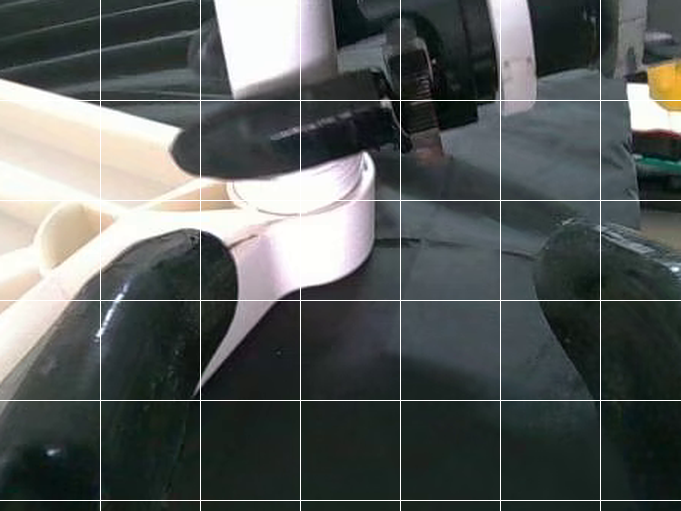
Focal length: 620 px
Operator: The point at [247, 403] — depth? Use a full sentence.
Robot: The z-distance from the camera to the point at [247, 403] is 23 cm.
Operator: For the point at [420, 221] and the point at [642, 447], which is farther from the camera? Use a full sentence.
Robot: When the point at [420, 221] and the point at [642, 447] are compared by camera distance, the farther is the point at [420, 221].
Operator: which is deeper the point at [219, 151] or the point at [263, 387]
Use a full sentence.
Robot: Comparing the point at [263, 387] and the point at [219, 151], the more distant object is the point at [263, 387].
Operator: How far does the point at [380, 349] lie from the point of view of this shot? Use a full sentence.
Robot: Seen from the camera, the point at [380, 349] lies at a depth of 24 cm.
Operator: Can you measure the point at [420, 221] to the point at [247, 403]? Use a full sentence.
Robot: Between the point at [420, 221] and the point at [247, 403], the distance is 12 cm.
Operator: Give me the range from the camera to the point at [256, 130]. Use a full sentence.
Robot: Seen from the camera, the point at [256, 130] lies at a depth of 19 cm.
